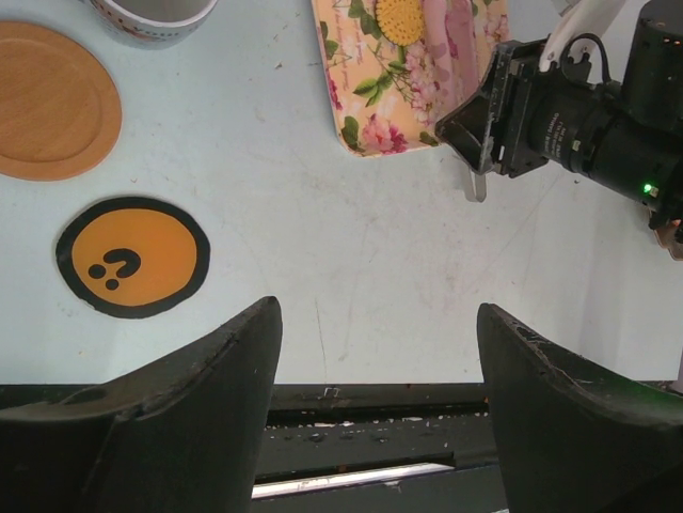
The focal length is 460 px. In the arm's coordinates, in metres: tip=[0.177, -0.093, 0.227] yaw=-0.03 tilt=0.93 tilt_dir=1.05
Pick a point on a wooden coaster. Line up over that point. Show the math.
Wooden coaster: pixel (22, 95)
Going straight down, the gripper lands at: (215, 256)
Gap right in the image ≈ -0.107 m
Gap up in the image ≈ 0.100 m
Image right, in the arm's axes = (cos(yaw), sin(yaw)) = (cos(-0.03), sin(-0.03)) = (1.000, -0.030)
Image up, in the arm's axes = (-sin(yaw), cos(yaw)) = (0.030, 1.000)
Move = gap right × image right + gap up × image up = -0.107 × (1.000, -0.030) + 0.100 × (0.030, 1.000) = (-0.104, 0.103) m
Target = tip + move = (0.177, -0.093) + (-0.104, 0.103) = (0.073, 0.010) m
Distance to move = √((-0.104)² + 0.103²) = 0.146 m
Already lined up (within 0.02 m)? 0.146 ≥ 0.02, so no
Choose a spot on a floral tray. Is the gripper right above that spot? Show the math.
Floral tray: pixel (397, 86)
Going straight down, the gripper lands at: (215, 256)
Gap right in the image ≈ 0.159 m
Gap up in the image ≈ 0.142 m
Image right, in the arm's axes = (cos(yaw), sin(yaw)) = (cos(-0.03), sin(-0.03)) = (1.000, -0.030)
Image up, in the arm's axes = (-sin(yaw), cos(yaw)) = (0.030, 1.000)
Move = gap right × image right + gap up × image up = 0.159 × (1.000, -0.030) + 0.142 × (0.030, 1.000) = (0.163, 0.137) m
Target = tip + move = (0.177, -0.093) + (0.163, 0.137) = (0.340, 0.044) m
Distance to move = √(0.163² + 0.137²) = 0.213 m
Lined up (within 0.02 m)? 0.213 ≥ 0.02, so no
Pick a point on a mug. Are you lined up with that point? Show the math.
Mug: pixel (152, 24)
Going straight down, the gripper lands at: (215, 256)
Gap right in the image ≈ -0.047 m
Gap up in the image ≈ 0.125 m
Image right, in the arm's axes = (cos(yaw), sin(yaw)) = (cos(-0.03), sin(-0.03)) = (1.000, -0.030)
Image up, in the arm's axes = (-sin(yaw), cos(yaw)) = (0.030, 1.000)
Move = gap right × image right + gap up × image up = -0.047 × (1.000, -0.030) + 0.125 × (0.030, 1.000) = (-0.043, 0.126) m
Target = tip + move = (0.177, -0.093) + (-0.043, 0.126) = (0.134, 0.033) m
Distance to move = √((-0.043)² + 0.126²) = 0.133 m
Lined up (within 0.02 m)? 0.133 ≥ 0.02, so no
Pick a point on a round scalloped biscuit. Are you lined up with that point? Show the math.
Round scalloped biscuit: pixel (397, 26)
Going straight down, the gripper lands at: (215, 256)
Gap right in the image ≈ 0.158 m
Gap up in the image ≈ 0.193 m
Image right, in the arm's axes = (cos(yaw), sin(yaw)) = (cos(-0.03), sin(-0.03)) = (1.000, -0.030)
Image up, in the arm's axes = (-sin(yaw), cos(yaw)) = (0.030, 1.000)
Move = gap right × image right + gap up × image up = 0.158 × (1.000, -0.030) + 0.193 × (0.030, 1.000) = (0.164, 0.188) m
Target = tip + move = (0.177, -0.093) + (0.164, 0.188) = (0.341, 0.095) m
Distance to move = √(0.164² + 0.188²) = 0.249 m
Lined up (within 0.02 m)? 0.249 ≥ 0.02, so no
